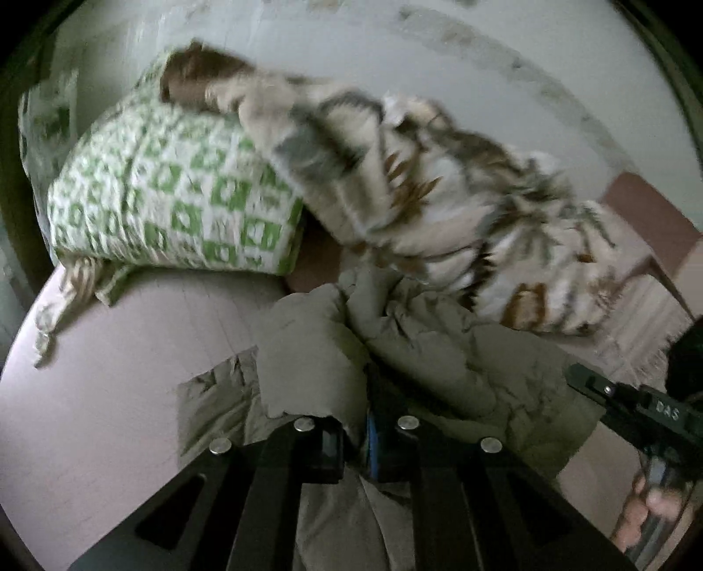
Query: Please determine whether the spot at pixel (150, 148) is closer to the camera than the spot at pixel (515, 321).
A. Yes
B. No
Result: A. Yes
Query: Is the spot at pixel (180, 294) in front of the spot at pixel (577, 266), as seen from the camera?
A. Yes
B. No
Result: A. Yes
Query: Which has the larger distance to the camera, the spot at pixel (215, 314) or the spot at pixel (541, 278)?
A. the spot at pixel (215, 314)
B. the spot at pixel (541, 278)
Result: B. the spot at pixel (541, 278)
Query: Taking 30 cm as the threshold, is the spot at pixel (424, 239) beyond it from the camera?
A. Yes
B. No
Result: A. Yes
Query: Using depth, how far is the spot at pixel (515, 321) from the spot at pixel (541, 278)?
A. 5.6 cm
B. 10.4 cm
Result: B. 10.4 cm
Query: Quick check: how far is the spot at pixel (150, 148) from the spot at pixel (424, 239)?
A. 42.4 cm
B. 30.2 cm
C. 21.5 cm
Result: A. 42.4 cm
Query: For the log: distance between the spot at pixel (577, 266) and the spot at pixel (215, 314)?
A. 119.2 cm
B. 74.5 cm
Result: B. 74.5 cm
